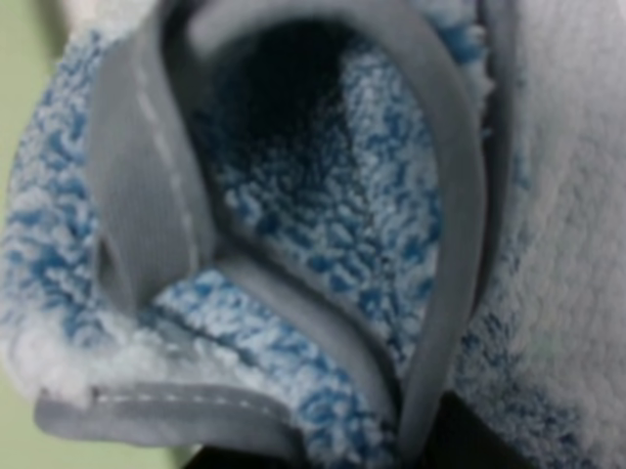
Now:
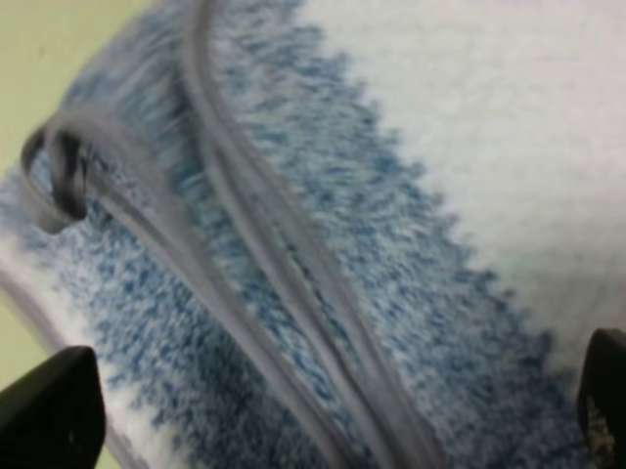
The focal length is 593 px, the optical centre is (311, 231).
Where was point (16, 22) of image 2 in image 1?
out of view
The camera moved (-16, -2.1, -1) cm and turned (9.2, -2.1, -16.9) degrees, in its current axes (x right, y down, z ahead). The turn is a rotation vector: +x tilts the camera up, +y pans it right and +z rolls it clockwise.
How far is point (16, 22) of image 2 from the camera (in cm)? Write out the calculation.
In image 1: out of view, so can't triangulate
Depth by eye ≈ 20.7 cm
